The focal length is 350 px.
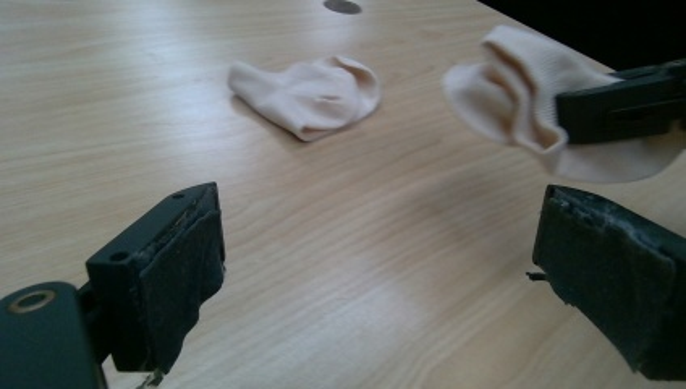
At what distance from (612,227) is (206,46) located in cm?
33.5

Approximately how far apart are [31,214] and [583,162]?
0.260 m

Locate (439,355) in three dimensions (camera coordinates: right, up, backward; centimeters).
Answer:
(4.3, -7.1, -15.3)

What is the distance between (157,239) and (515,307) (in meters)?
0.173

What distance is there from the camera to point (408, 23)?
0.452 metres

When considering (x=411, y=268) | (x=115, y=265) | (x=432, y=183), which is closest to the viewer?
(x=115, y=265)

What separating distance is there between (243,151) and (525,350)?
0.623 ft

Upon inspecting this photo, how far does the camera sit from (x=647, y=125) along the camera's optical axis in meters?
0.136

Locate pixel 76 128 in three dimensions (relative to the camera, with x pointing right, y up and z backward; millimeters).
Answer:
(-164, 40, -215)

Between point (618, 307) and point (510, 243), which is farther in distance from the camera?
point (510, 243)

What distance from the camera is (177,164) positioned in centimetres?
20.8

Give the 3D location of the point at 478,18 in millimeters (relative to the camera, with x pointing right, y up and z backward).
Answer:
(204, 261, -519)

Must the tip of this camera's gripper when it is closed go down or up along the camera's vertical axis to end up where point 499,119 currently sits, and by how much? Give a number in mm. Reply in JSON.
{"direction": "up", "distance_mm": 42}

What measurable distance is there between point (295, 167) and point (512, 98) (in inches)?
5.02

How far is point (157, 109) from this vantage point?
24.1 centimetres

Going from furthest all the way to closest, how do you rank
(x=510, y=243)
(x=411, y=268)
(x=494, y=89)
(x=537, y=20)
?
(x=537, y=20) > (x=510, y=243) > (x=411, y=268) > (x=494, y=89)

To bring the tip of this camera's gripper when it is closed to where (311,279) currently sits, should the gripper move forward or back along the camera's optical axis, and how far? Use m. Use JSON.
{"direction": "forward", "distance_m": 0.056}

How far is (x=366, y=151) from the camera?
0.247 m

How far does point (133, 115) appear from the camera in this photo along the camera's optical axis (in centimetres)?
23.3

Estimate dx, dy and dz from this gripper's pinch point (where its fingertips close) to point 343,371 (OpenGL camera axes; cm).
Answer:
(-1.0, -6.6, -2.9)

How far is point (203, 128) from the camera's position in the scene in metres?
0.235

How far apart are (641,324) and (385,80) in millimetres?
294

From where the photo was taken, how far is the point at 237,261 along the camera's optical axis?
6.64 inches

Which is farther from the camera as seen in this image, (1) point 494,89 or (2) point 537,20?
(2) point 537,20

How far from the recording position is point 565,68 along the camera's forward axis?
0.146m

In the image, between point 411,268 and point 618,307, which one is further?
point 411,268

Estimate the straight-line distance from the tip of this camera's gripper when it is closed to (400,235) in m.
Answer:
0.090
